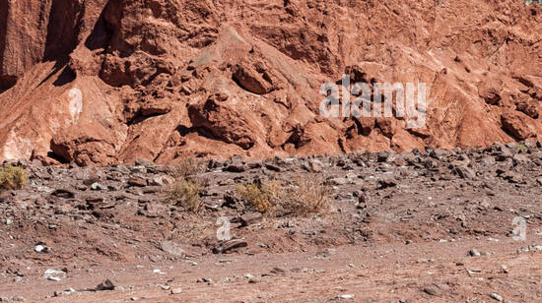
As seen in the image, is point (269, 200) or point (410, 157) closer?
point (269, 200)

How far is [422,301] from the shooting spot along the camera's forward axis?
10603mm

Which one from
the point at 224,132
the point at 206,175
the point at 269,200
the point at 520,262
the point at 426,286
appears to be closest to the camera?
the point at 426,286

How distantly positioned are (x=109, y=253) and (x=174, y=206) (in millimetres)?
3229

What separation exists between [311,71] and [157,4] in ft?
21.0

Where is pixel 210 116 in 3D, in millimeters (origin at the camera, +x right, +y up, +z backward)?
(-1953, 1142, -33328)

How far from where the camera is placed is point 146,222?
16.8 metres

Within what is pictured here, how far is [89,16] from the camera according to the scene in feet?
131

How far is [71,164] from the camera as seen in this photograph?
31.3 metres

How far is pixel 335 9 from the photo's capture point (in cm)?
4082

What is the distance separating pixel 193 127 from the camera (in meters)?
34.0

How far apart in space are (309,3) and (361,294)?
3055 cm

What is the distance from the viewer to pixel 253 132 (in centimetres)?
3341

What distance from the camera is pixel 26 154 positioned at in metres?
34.1

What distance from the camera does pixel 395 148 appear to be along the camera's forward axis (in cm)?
3471

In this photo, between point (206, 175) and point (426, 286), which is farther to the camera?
point (206, 175)

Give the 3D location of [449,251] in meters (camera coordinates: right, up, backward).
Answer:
(2.64, -1.48, -14.79)

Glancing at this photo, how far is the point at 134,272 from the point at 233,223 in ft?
11.5

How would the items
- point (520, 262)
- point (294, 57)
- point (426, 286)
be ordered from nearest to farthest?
point (426, 286) → point (520, 262) → point (294, 57)

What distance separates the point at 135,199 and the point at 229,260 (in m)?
4.21

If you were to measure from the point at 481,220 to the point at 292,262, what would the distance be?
13.7 ft

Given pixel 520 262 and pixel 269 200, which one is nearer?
pixel 520 262

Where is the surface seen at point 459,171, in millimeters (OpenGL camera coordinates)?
(4255, -457, -22533)
